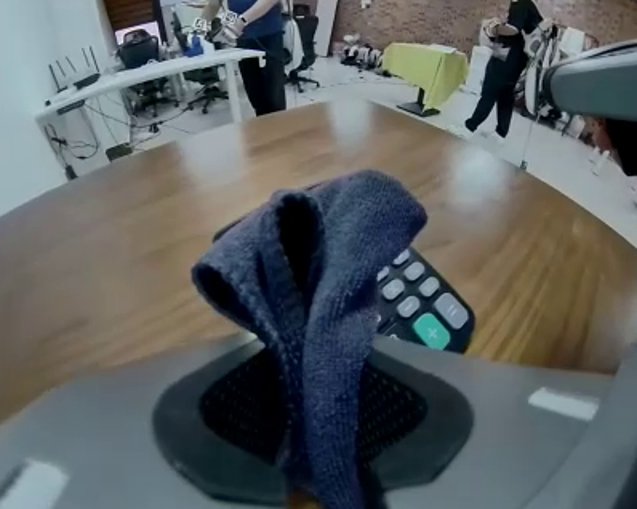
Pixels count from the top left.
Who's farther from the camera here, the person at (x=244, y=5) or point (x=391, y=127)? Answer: person at (x=244, y=5)
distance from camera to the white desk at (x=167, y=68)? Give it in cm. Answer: 86.3
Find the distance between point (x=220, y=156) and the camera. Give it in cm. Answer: 29.2
